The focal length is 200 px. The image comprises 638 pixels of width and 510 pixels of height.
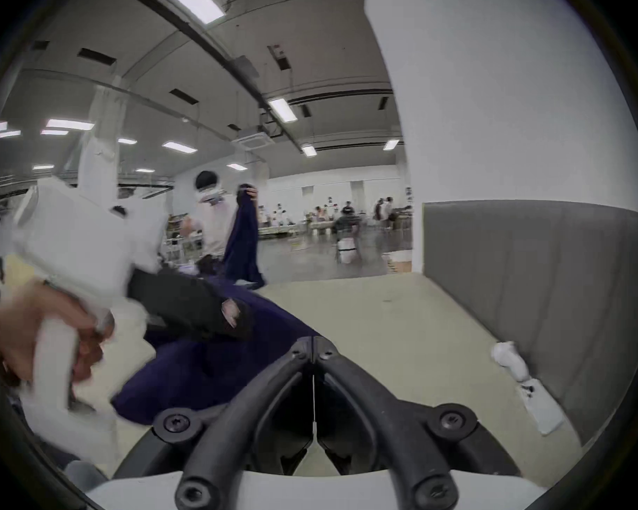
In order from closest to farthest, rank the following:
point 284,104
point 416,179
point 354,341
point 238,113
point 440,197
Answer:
point 354,341 < point 440,197 < point 416,179 < point 284,104 < point 238,113

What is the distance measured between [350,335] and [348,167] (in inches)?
323.17

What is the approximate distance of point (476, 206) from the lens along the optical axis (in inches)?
19.49

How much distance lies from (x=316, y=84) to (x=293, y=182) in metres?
4.115

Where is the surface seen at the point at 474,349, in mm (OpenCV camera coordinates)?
(416, 252, 386)

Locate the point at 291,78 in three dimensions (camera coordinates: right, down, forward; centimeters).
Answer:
(-79.9, -531.4, 439.6)

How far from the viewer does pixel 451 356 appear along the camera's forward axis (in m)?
0.392

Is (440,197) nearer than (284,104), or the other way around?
(440,197)

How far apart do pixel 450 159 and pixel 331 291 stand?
2.879 feet

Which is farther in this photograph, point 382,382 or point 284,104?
point 284,104

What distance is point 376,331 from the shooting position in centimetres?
56.9

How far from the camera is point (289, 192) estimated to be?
8.031 m

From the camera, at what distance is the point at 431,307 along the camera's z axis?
65.0cm

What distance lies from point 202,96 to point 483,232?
7531mm

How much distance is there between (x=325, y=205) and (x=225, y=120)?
5.439m

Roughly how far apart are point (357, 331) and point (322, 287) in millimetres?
427

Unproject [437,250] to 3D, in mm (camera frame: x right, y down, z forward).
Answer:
(537, -18, 797)

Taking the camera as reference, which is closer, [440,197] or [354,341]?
[354,341]

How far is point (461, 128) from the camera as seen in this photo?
1.943ft

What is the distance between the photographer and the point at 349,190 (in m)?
7.861

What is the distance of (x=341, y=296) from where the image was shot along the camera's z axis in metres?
0.860

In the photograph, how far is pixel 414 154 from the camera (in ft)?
3.923

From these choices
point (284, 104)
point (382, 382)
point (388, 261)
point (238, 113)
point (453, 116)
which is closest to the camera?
point (382, 382)
